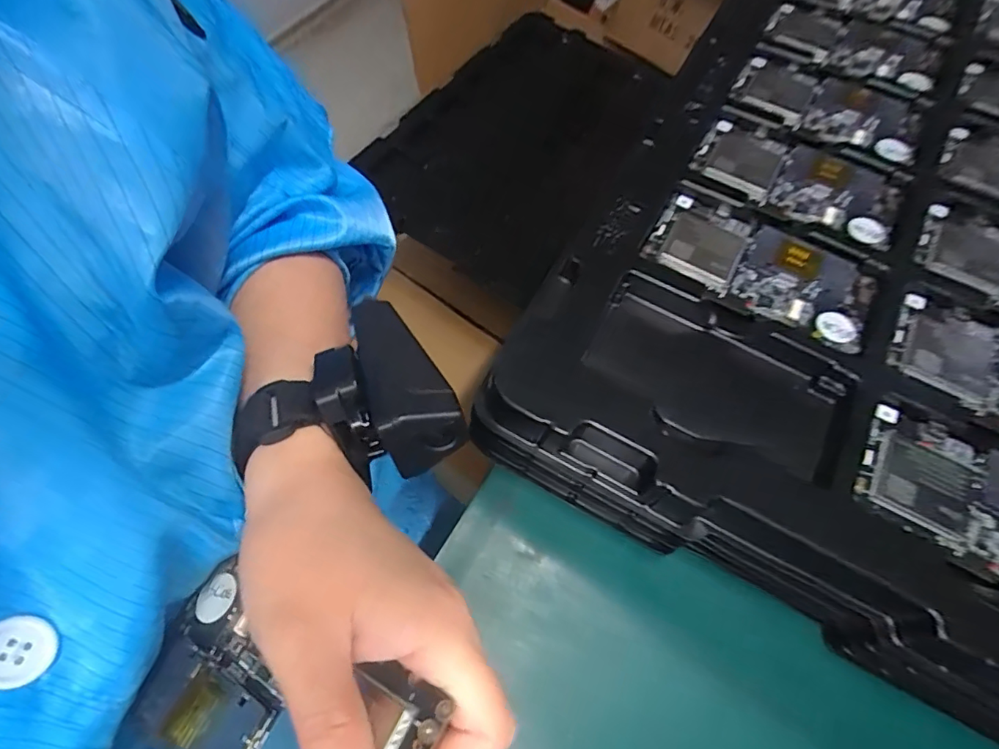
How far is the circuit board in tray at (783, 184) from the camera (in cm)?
33.9
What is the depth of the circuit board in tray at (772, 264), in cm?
30.6
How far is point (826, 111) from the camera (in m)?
0.368
